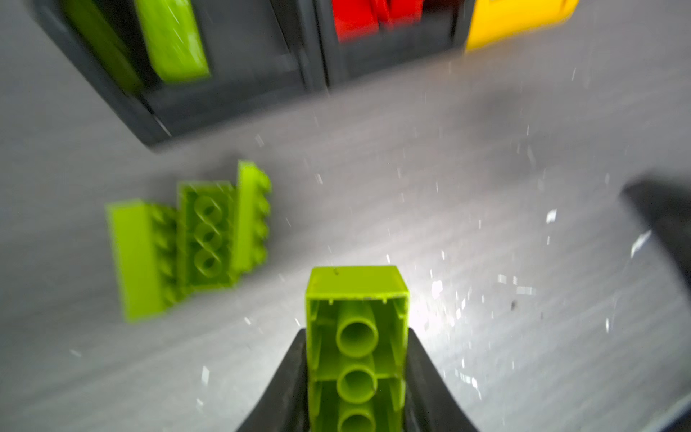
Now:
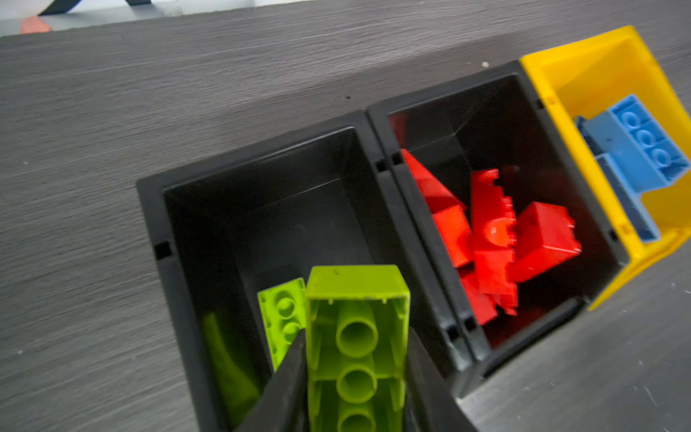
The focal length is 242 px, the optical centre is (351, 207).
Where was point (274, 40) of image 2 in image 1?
out of view
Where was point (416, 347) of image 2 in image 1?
on the gripper
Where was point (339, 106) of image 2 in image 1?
out of view
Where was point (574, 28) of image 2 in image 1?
out of view
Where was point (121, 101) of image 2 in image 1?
out of view
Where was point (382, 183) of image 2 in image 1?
out of view
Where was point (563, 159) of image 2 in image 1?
out of view
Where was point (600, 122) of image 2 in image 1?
out of view
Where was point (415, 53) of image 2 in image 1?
out of view
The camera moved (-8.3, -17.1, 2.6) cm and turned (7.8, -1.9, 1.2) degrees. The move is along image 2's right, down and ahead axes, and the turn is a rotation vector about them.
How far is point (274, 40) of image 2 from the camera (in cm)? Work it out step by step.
Same point in image 1: out of view, so can't triangulate
Estimated depth ≈ 23.7 cm
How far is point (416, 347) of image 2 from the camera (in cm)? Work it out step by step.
Same point in image 1: it moves with the camera, so can't triangulate
Estimated depth ≈ 8.1 cm
